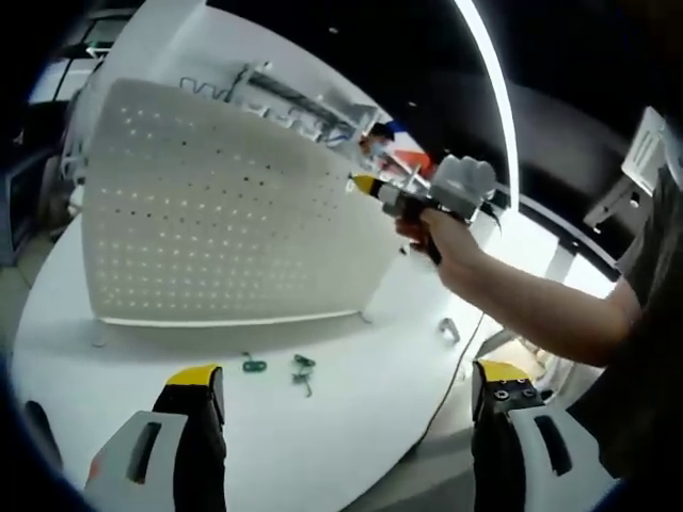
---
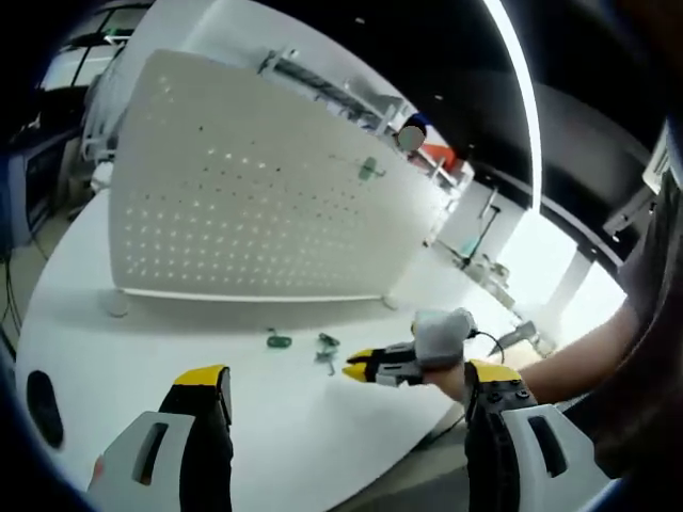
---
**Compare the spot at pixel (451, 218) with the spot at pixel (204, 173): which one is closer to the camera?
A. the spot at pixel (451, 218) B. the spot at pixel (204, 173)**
B.

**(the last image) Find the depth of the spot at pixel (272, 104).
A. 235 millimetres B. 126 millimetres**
A.

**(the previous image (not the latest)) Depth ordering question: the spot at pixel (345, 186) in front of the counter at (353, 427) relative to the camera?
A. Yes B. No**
B.

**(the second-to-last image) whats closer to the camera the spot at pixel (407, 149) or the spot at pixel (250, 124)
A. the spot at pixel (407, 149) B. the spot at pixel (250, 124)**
B.

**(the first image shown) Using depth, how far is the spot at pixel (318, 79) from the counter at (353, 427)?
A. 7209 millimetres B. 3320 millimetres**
B.

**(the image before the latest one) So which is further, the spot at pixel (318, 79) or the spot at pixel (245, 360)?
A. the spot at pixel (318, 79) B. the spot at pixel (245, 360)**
A.

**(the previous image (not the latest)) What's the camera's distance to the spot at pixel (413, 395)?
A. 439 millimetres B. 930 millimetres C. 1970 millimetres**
A.

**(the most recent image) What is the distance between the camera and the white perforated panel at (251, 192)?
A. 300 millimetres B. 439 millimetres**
A.

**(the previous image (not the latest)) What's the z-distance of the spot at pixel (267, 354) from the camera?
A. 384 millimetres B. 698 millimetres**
A.

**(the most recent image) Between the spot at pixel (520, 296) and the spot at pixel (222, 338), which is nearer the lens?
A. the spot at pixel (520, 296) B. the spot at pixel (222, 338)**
B.

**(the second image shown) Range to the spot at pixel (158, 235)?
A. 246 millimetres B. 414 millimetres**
A.

